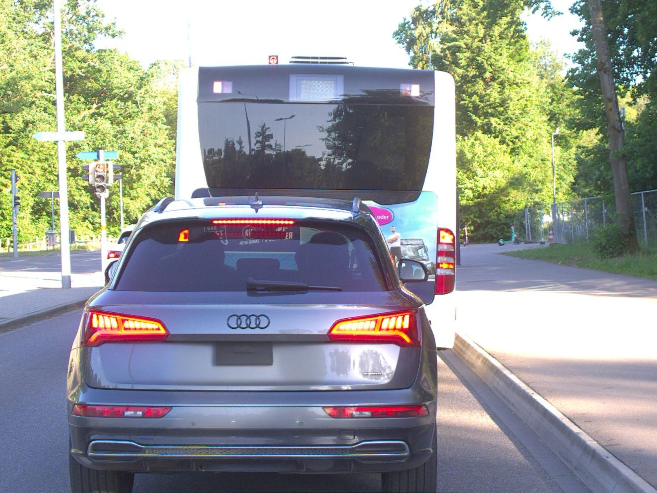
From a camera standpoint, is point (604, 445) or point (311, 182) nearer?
point (604, 445)

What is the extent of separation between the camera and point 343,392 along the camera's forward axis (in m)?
6.51

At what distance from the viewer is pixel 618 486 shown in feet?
25.2

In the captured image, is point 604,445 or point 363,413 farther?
point 604,445

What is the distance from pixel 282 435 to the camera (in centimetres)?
652

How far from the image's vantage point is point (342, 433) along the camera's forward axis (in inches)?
255

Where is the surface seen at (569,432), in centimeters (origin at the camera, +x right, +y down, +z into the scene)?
(161, 123, 939)

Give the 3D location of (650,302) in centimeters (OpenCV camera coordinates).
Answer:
(494, 85, 2156)

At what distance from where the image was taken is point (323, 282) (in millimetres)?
6619

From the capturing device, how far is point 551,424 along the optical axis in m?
9.99

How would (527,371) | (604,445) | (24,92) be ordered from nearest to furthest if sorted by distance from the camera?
(604,445) → (527,371) → (24,92)

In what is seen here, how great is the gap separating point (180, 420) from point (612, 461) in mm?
2787

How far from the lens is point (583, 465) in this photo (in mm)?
8608

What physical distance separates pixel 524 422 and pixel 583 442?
198 centimetres

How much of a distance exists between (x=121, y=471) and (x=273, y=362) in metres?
0.87

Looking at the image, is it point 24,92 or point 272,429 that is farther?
point 24,92

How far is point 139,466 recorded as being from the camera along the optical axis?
6.48 metres

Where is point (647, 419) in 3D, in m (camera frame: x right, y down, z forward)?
(2.17, 1.17, 9.55)

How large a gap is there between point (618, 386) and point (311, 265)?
5.29 metres

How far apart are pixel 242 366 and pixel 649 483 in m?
2.30

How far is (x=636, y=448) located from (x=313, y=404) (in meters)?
2.71

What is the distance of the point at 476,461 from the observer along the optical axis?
9.11m

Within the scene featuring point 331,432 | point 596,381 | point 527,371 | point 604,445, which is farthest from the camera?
point 527,371
